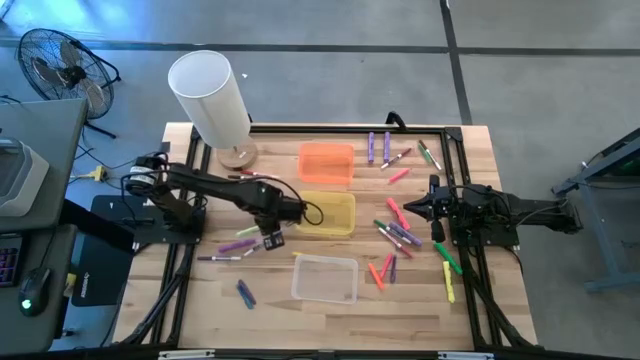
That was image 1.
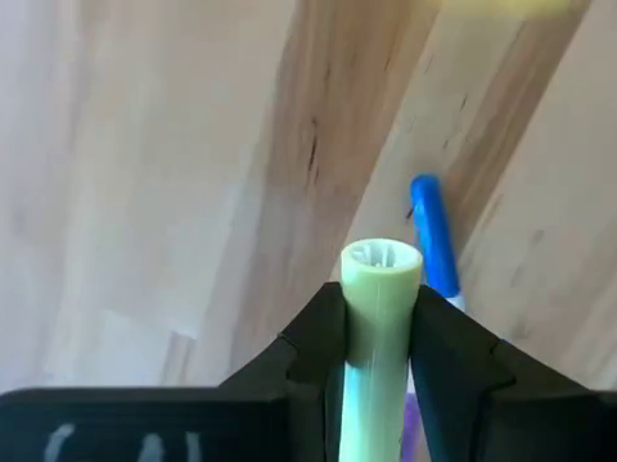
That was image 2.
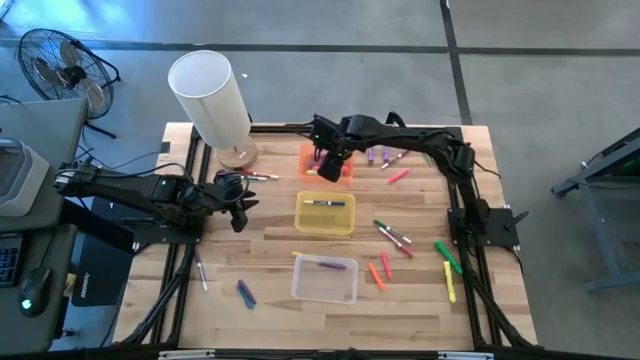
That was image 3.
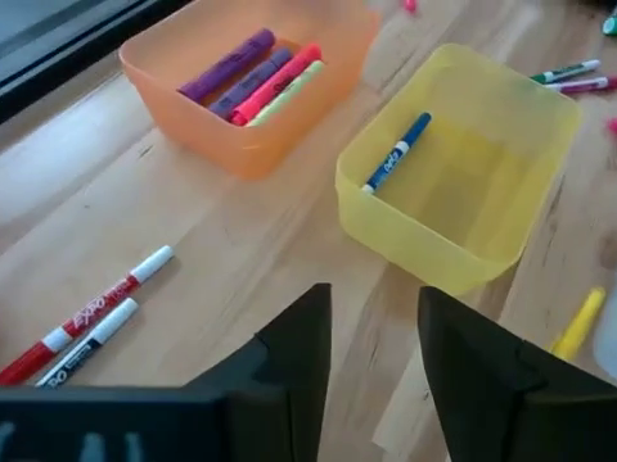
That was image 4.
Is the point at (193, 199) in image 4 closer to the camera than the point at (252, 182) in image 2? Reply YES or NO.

NO

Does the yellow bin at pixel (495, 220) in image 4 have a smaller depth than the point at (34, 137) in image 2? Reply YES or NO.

NO

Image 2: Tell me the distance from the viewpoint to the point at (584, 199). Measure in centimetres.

14.2 centimetres

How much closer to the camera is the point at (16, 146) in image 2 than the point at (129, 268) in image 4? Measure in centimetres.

12.1 centimetres

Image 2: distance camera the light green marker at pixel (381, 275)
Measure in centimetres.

8.4 centimetres

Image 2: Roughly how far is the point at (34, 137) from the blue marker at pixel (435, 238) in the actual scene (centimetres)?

15.5 centimetres

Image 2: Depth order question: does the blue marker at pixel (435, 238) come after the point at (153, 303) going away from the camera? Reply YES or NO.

NO

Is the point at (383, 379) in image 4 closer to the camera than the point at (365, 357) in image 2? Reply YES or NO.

NO

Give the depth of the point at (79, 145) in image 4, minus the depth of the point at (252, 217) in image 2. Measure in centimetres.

17.9 centimetres

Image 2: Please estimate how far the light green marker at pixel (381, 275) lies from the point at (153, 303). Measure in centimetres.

13.0 centimetres

